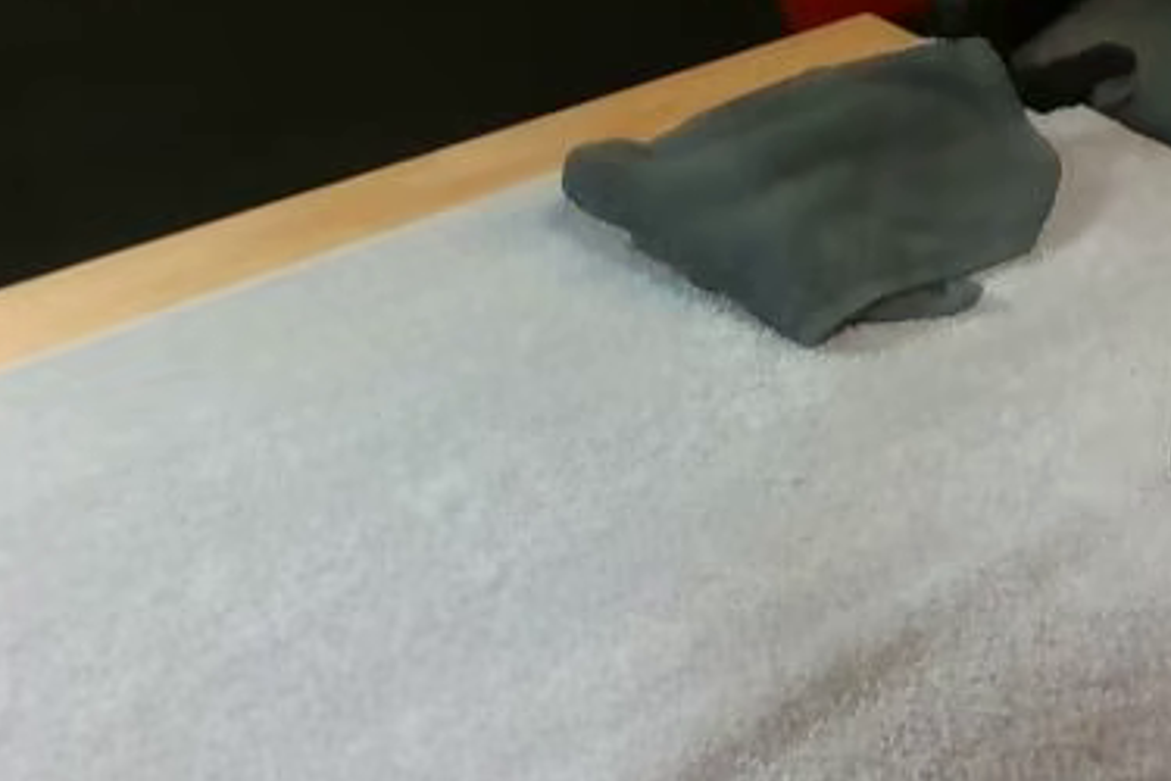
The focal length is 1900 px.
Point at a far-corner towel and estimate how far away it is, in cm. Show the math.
Pixel: (822, 182)
Endpoints: (786, 82), (849, 321)
Size in the image = sqrt((849 - 786)^2 + (321 - 82)^2) = 247 px
True size ≈ 7.5 cm
Distance from the camera = focal length * true size / size in the image = 1900 * 7.5 / 247 = 57.7 cm
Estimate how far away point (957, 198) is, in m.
0.57
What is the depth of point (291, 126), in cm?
78.5
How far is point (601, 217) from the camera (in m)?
0.57
